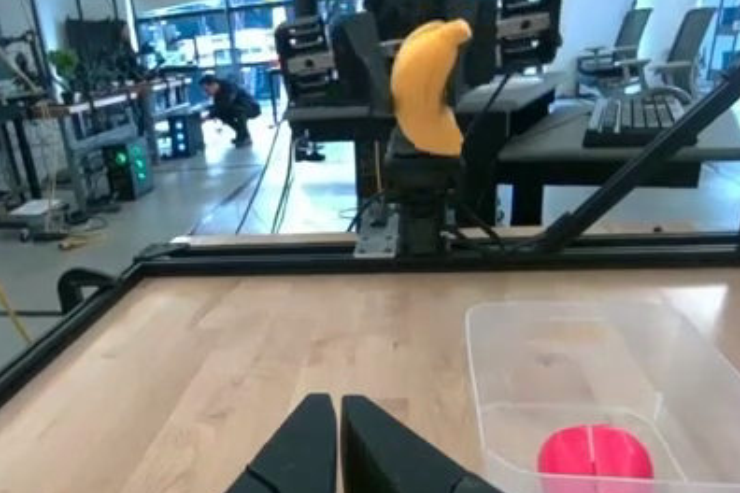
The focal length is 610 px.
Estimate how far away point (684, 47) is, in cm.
409.0
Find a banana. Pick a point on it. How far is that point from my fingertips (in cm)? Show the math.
Where the fingertips would meet: at (341, 427), depth ~ 11.0 cm
Banana: at (426, 53), depth ~ 32.0 cm
Ahead = object depth - fingertip depth = 32.0 - 11.0 = 21.0 cm
Right of the fingertips ~ 6.5 cm
Down from the fingertips ~ -16.2 cm
Total distance = sqrt(ahead**2 + right**2 + down**2) = sqrt(21.0**2 + 6.5**2 + (-16.2)**2) = 27.3 cm
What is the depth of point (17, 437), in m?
0.48
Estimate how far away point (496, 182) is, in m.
1.05
